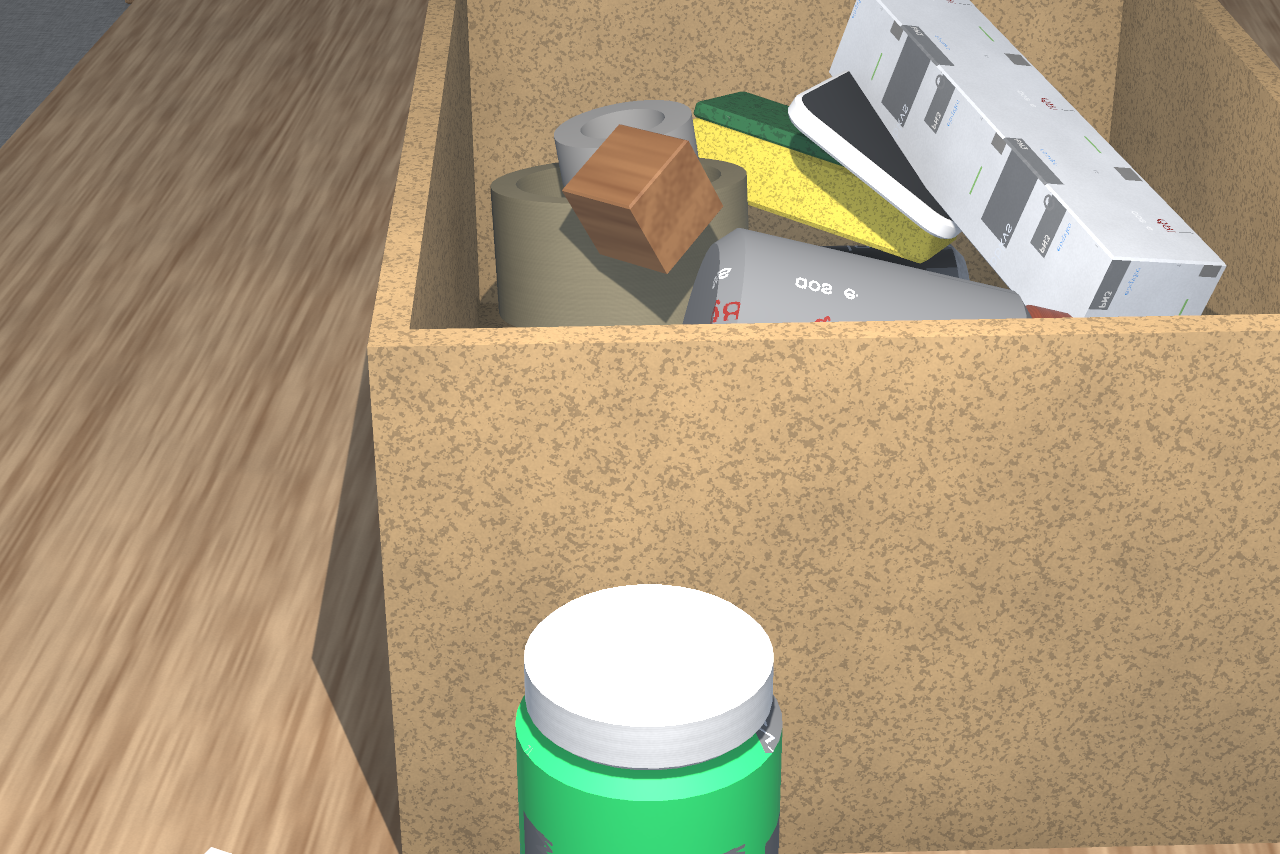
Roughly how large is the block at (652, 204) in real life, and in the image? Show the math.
Actual span ≈ 4.4 cm
Opposite edges: (594, 154), (694, 240)
Apparent span = √((694 − 594)² + (240 − 154)²) = 132 px
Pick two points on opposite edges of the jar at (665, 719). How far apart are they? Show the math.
Actual span ≈ 6.1 cm
Opposite edges: (516, 719), (781, 719)
Apparent span = 781 − 516 = 265 px
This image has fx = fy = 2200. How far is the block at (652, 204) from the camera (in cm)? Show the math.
Depth = focal length × actual span / apparent span = 2200 × 4.4 / 132 = 73.3 cm
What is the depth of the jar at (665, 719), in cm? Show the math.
Depth = focal length × actual span / apparent span = 2200 × 6.1 / 265 = 50.6 cm
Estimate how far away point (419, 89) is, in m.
0.749
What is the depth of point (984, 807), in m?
0.648
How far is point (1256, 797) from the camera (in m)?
0.649
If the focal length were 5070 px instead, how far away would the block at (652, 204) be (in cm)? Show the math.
Depth = focal length × actual span / apparent span = 5070 × 4.4 / 132 = 169.0 cm
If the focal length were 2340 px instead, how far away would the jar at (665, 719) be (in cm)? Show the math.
Depth = focal length × actual span / apparent span = 2340 × 6.1 / 265 = 53.9 cm
